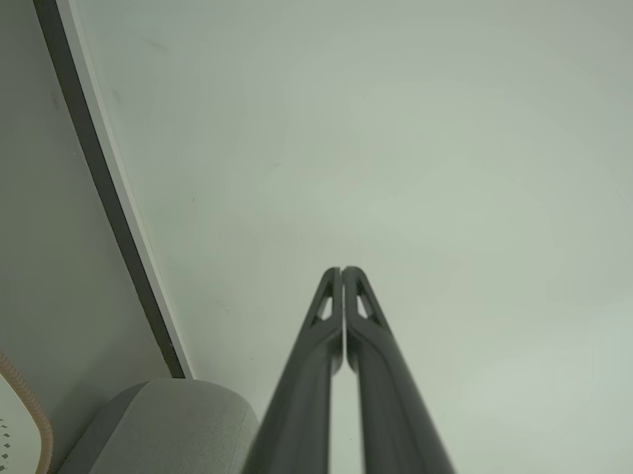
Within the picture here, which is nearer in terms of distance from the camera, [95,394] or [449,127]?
[449,127]

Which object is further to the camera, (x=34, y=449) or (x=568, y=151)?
(x=568, y=151)

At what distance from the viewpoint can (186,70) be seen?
1.835 ft

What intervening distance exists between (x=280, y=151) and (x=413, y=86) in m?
0.258

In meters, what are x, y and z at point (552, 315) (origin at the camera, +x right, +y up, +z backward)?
(0.582, -0.193, -0.734)

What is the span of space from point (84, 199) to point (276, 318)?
0.482 metres

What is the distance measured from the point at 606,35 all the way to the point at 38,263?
1009mm

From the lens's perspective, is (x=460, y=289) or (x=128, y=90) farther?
(x=460, y=289)

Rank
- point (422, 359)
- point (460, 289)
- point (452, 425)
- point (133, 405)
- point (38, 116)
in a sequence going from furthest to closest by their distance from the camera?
1. point (452, 425)
2. point (422, 359)
3. point (460, 289)
4. point (133, 405)
5. point (38, 116)

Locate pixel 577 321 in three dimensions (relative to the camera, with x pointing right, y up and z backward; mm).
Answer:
(652, -210, -735)

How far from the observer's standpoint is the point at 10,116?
19.77 inches

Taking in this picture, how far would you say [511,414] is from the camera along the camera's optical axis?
0.926m

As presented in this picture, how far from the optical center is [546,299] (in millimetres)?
715

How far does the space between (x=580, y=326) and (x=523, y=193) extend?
421 millimetres

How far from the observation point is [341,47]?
0.524m

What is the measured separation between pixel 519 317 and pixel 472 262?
0.218 meters

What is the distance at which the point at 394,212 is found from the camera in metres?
0.651

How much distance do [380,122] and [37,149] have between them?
0.583 meters

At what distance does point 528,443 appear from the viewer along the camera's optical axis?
996 mm

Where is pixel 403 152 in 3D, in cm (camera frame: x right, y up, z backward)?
(16.3, 15.7, -59.3)

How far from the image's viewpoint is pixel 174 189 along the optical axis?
2.189 ft

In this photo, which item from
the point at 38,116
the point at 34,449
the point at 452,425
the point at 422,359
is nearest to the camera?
the point at 34,449

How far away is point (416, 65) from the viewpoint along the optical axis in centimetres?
52.6
